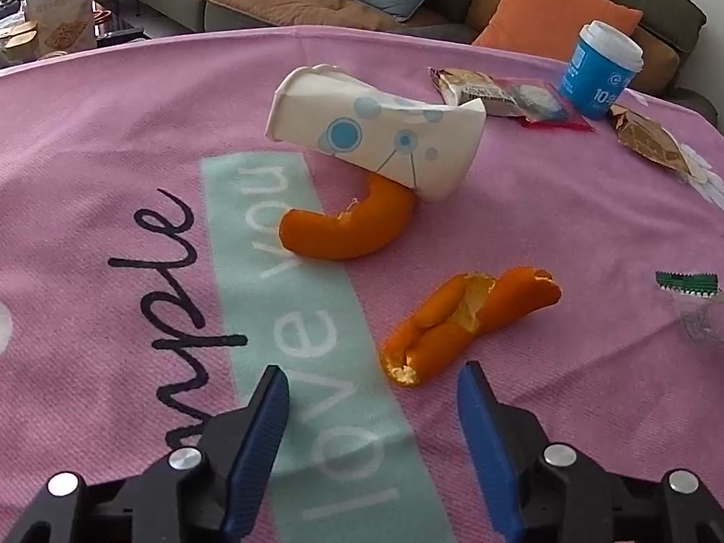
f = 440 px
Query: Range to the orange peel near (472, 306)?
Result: The camera is 144 millimeters from the orange peel near (472, 306).
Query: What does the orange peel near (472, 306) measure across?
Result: 21 millimeters or so.
